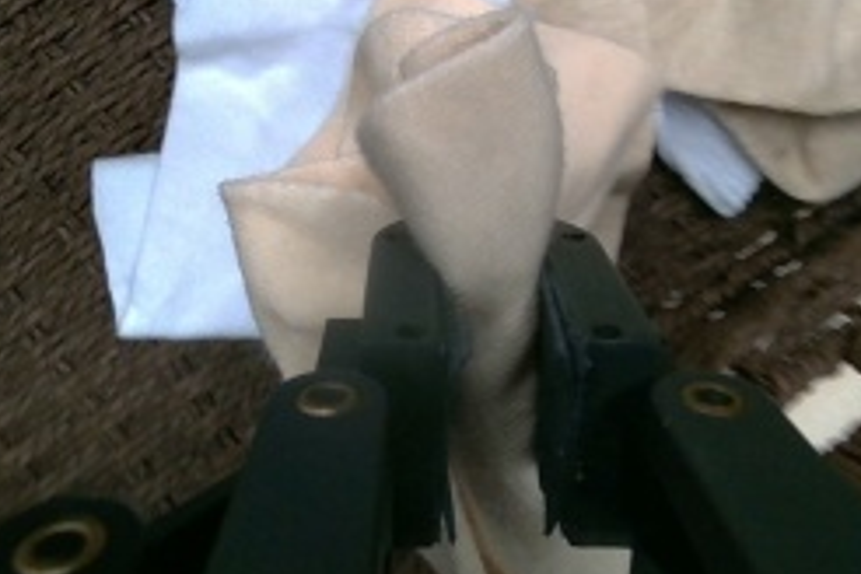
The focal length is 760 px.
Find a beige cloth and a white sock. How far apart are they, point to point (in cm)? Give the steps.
Beige cloth: at (484, 138), depth ≈ 9.6 cm
White sock: at (701, 152), depth ≈ 22.2 cm
Gap in the image plane ≈ 7.7 cm
Depth gap = 22.2 − 9.6 = 12.6 cm
Total distance = √(gap in the image plane² + depth gap²) = √(7.7² + 12.6²) = 14.8 cm
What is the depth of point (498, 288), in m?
0.098
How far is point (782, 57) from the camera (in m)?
0.204
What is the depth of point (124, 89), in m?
0.209
